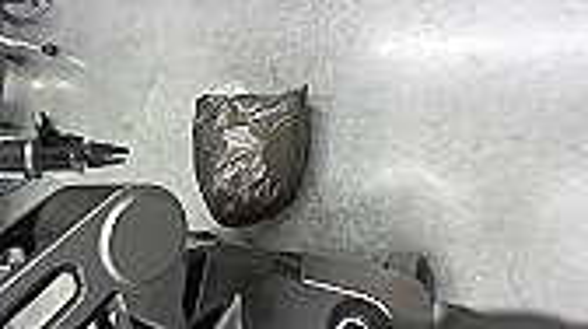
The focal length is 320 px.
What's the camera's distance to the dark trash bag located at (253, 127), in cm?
68.9 cm
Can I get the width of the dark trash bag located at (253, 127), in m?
0.251 m
